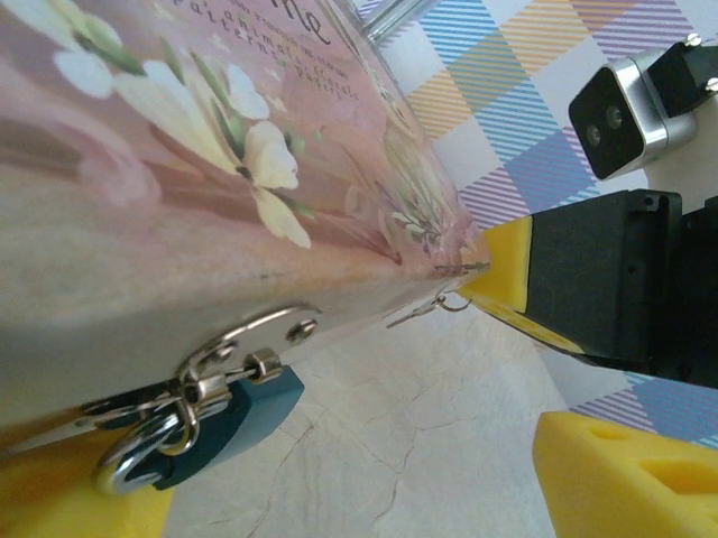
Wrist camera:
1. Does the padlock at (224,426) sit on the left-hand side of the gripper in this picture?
Yes.
